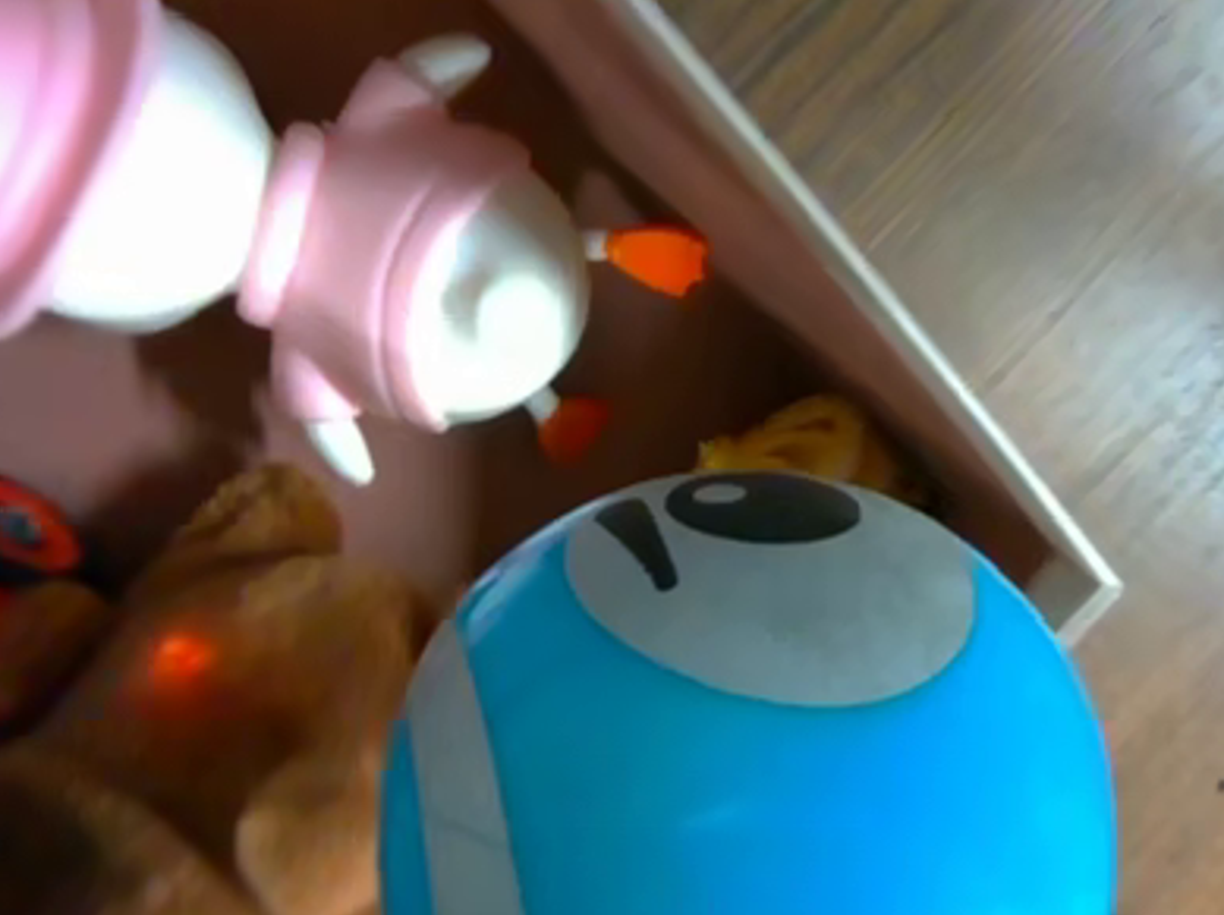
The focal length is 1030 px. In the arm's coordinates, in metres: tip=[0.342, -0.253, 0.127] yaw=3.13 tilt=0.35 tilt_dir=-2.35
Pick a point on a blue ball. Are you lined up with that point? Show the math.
Blue ball: pixel (747, 806)
Going straight down, the gripper lands at: (605, 512)
Gap right in the picture ≈ -0.007 m (measured parallel to the ground, though from here the point appears right of the landing spot)
Gap up in the picture ≈ 0.021 m (measured parallel to the ground, though from here the point appears below the landing spot)
Picture right, in the arm's axes = (cos(yaw), sin(yaw)) = (cos(3.13), sin(3.13)) = (-1.000, 0.012)
Picture up, in the arm's axes = (-sin(yaw), cos(yaw)) = (-0.012, -1.000)
Move = gap right × picture right + gap up × picture up = -0.007 × (-1.000, 0.012) + 0.021 × (-0.012, -1.000) = (0.007, -0.021) m
Target = tip + move = (0.342, -0.253) + (0.007, -0.021) = (0.349, -0.274) m
Length of the move = √(0.007² + (-0.021)²) = 0.022 m
Lined up (within 0.02 m)? 0.022 ≥ 0.02, so no
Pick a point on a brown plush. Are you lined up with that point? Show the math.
Brown plush: pixel (105, 891)
Going straight down, the gripper lands at: (605, 512)
Gap right in the picture ≈ -0.073 m
Gap up in the picture ≈ -0.027 m
Picture right, in the arm's axes = (cos(yaw), sin(yaw)) = (cos(3.13), sin(3.13)) = (-1.000, 0.012)
Picture up, in the arm's axes = (-sin(yaw), cos(yaw)) = (-0.012, -1.000)
Move = gap right × picture right + gap up × picture up = -0.073 × (-1.000, 0.012) + (-0.027) × (-0.012, -1.000) = (0.073, 0.026) m
Target = tip + move = (0.342, -0.253) + (0.073, 0.026) = (0.415, -0.227) m
Length of the move = √(0.073² + 0.026²) = 0.077 m
Lined up (within 0.02 m)? 0.077 ≥ 0.02, so no
